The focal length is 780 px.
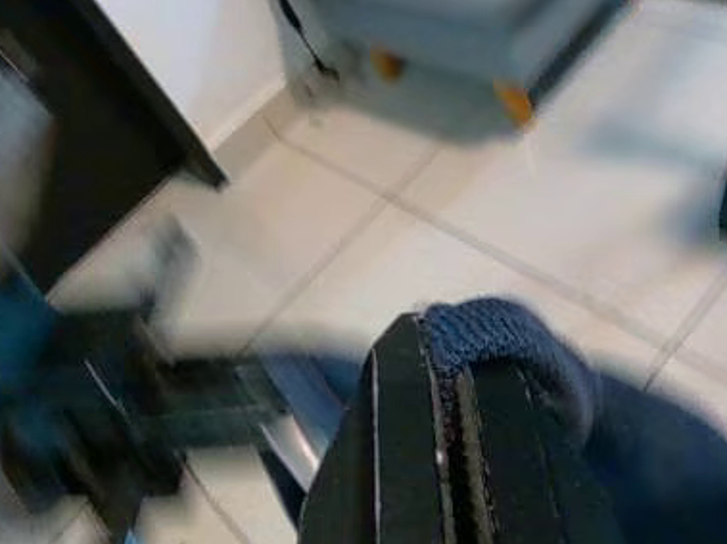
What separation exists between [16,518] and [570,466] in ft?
0.598

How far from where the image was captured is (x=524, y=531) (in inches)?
2.81

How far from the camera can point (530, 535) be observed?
7.1cm

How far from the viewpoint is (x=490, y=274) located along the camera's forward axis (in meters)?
1.110

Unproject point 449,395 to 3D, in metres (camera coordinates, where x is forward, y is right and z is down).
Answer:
(0.086, 0.009, 0.013)

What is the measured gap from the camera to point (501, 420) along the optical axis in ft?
0.274

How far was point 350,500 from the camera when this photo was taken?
0.074m

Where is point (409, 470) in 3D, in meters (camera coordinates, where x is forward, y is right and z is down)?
(0.076, 0.004, 0.019)

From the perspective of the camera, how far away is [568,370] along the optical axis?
0.103 metres

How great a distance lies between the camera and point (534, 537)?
71 millimetres

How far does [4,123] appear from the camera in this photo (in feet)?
0.592

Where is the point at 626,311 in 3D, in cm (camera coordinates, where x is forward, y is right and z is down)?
(100.7, 34.0, 5.0)

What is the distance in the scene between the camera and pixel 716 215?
3.372 ft
